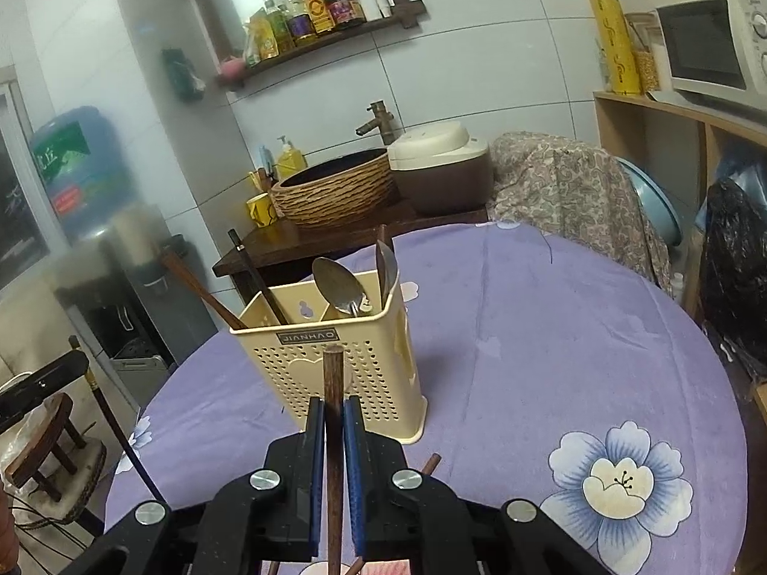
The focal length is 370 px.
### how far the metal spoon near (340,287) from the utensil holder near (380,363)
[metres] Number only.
0.079

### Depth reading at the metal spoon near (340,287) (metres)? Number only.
0.321

